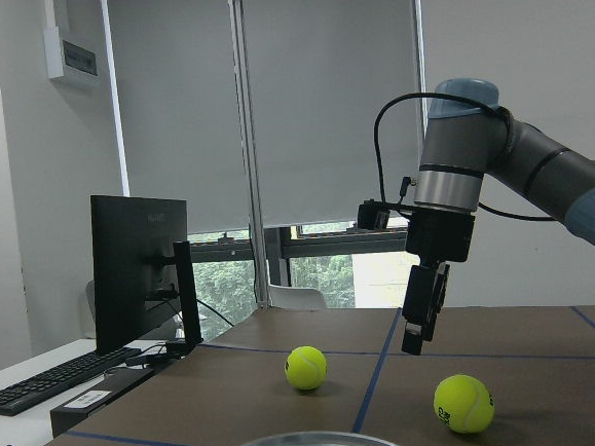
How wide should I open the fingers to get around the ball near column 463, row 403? Approximately 6.7 centimeters
